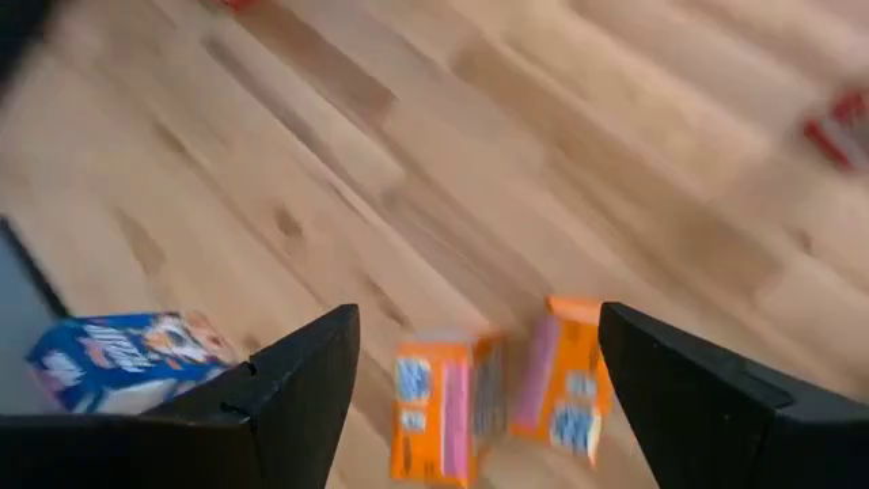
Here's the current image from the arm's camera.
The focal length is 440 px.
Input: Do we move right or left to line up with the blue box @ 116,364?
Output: left
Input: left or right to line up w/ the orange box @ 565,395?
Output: right
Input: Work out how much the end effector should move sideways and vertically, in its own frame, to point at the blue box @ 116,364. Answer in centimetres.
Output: 25.0 left / 13.8 down
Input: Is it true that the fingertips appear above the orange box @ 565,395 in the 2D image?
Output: yes
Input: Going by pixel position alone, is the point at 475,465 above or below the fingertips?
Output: below
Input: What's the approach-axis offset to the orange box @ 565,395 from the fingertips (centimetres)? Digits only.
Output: 7.1
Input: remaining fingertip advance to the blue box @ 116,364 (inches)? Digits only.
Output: 6.7
